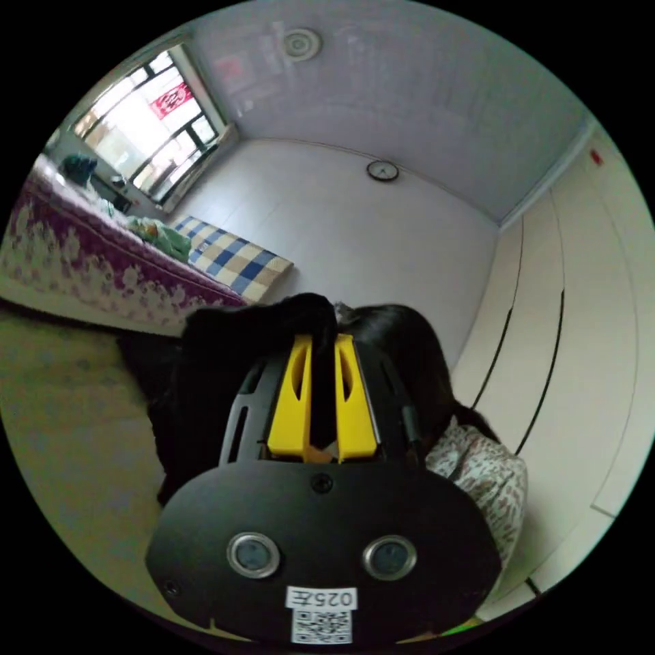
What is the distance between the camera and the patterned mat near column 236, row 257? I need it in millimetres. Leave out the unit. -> 1642
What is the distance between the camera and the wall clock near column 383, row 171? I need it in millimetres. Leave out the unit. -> 1733
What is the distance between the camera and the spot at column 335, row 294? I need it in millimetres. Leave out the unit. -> 1664
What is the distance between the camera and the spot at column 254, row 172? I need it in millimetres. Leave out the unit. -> 1917
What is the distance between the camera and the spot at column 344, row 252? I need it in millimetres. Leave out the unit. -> 1698
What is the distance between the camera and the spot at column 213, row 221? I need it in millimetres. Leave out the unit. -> 1830
